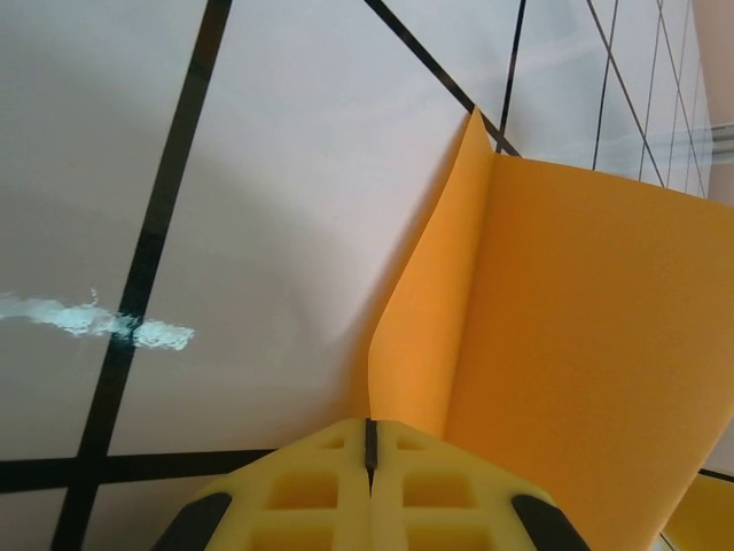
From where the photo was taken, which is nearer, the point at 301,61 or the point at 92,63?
the point at 92,63

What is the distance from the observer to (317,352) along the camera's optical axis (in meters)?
0.094

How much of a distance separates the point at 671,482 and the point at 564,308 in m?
0.047

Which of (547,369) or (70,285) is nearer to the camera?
(70,285)

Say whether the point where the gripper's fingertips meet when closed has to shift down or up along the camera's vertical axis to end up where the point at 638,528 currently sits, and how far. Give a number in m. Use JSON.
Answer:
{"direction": "down", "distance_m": 0.027}

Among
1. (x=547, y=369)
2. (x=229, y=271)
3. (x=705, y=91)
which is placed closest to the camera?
(x=229, y=271)

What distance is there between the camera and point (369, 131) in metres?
0.102

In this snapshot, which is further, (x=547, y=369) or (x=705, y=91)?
(x=705, y=91)

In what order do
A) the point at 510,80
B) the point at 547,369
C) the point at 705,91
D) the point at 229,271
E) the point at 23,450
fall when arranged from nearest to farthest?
the point at 23,450
the point at 229,271
the point at 547,369
the point at 510,80
the point at 705,91

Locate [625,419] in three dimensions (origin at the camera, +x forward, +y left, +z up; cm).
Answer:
(11.1, -6.5, -3.5)

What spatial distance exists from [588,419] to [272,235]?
9.3 centimetres

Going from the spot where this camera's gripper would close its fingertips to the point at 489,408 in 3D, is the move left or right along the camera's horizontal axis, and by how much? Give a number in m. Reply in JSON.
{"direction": "right", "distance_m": 0.034}

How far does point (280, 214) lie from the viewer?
0.085 m

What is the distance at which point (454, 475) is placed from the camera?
0.071m

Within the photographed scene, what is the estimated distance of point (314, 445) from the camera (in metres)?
0.079

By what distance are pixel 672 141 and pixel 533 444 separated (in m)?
0.385

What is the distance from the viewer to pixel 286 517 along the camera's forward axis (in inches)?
2.34

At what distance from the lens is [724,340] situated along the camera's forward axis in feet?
0.333

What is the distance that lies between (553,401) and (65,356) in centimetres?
11.1

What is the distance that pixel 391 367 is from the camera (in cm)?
11.1

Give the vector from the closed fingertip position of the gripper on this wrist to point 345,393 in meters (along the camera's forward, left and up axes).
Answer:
(0.008, 0.006, 0.009)

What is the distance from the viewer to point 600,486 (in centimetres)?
11.2

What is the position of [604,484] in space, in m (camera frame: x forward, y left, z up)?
(0.112, -0.060, -0.051)

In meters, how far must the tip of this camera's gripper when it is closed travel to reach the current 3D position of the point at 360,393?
0.014

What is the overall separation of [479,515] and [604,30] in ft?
0.839

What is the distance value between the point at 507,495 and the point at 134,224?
6.6 cm

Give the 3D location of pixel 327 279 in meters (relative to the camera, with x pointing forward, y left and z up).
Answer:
(0.095, 0.008, 0.000)
